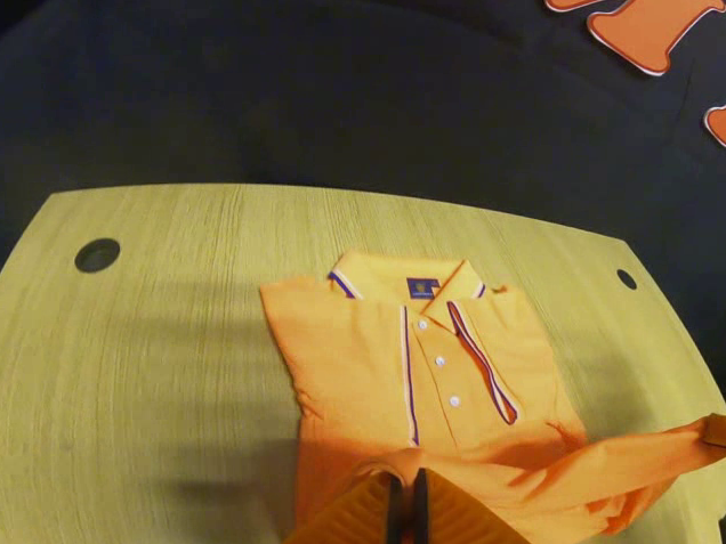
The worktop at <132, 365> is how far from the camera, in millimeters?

272 mm

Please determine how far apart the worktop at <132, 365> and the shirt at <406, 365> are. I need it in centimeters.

25.7 cm

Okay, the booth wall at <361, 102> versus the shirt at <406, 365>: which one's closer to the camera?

the shirt

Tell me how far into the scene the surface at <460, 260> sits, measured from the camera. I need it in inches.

18.8 in

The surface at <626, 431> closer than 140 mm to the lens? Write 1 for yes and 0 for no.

0

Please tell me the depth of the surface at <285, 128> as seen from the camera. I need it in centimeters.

42.9 cm

